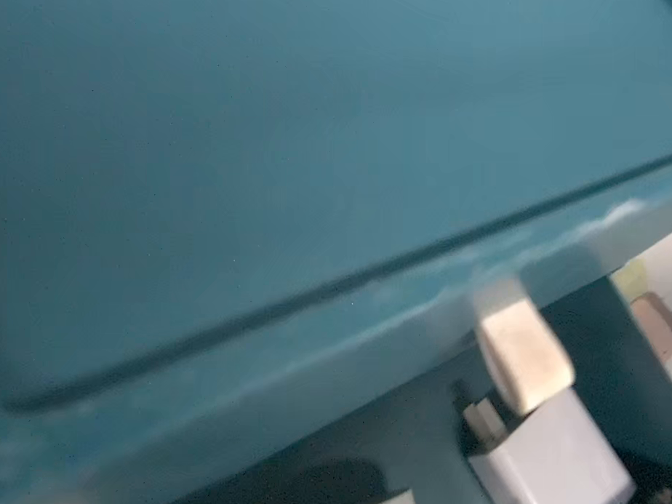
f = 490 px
<question>How much is the distance from the point at [441, 3] to the point at [560, 12] in inches? Format: JSON</question>
<answer>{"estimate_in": 1.3}</answer>
<question>Estimate the distance from the camera to the point at [413, 104]. Answer in inches. Format: JSON</question>
<answer>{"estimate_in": 3.4}</answer>
<question>What's the length of the vector from the point at [297, 140] to the point at [127, 196] in inches? Format: JSON</question>
<answer>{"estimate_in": 0.9}</answer>
<question>Answer this for the image: the point at [297, 140] closer to the camera than the point at [560, 12]? Format: JSON</question>
<answer>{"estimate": true}</answer>
<question>How distant is the point at [115, 375] from the point at [76, 169] in inches? Format: JSON</question>
<answer>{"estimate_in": 1.0}</answer>
<question>Camera distance of the point at [76, 169] in inches? Format: JSON</question>
<answer>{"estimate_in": 2.8}</answer>
